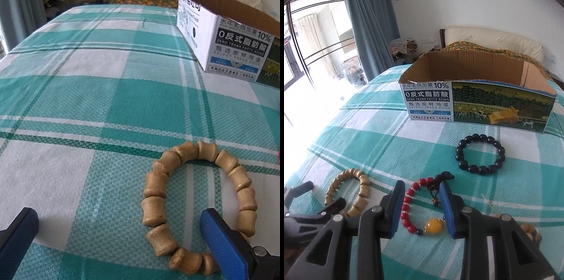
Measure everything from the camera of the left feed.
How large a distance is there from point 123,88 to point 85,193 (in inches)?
4.55

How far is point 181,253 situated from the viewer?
87mm

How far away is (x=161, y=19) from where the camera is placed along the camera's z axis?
395 mm

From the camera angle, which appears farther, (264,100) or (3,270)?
(264,100)

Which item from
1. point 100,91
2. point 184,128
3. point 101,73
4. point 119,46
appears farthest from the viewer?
point 119,46

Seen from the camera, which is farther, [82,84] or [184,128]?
[82,84]

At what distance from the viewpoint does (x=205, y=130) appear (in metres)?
0.163

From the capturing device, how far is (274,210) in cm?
11.7

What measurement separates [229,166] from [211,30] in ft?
0.536

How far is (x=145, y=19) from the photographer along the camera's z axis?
383 millimetres

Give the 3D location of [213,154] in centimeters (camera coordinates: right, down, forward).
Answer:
(5.4, 1.0, 13.4)

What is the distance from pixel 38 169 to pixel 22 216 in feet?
0.147

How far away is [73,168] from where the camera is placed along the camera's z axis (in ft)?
0.417

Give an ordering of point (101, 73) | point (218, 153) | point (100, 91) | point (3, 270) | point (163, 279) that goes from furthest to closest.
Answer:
point (101, 73)
point (100, 91)
point (218, 153)
point (163, 279)
point (3, 270)

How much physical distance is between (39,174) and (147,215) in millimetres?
80

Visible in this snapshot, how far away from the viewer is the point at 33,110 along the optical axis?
162 mm

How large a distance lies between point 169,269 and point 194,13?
0.296 m

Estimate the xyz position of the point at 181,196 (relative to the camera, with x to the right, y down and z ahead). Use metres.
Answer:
(0.027, 0.036, 0.121)

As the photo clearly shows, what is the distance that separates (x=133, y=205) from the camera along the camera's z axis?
11.4cm

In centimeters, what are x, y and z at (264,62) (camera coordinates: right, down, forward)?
(17.1, -10.9, 20.8)

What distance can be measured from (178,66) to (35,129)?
0.185 m

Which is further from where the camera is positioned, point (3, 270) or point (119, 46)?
point (119, 46)

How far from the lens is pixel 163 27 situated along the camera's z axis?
13.56 inches
